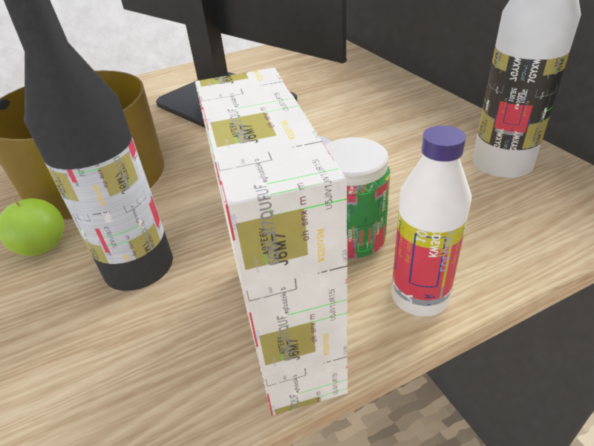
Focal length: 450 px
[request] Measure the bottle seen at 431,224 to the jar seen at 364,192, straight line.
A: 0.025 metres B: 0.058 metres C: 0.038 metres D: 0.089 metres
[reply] D
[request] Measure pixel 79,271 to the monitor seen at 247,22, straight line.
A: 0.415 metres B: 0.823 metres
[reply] A
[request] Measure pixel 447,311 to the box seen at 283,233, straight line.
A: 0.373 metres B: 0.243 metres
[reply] B
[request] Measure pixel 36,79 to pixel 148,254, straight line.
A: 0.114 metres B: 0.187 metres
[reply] B
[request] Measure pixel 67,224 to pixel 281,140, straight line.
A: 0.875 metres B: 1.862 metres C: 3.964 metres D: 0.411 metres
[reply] D
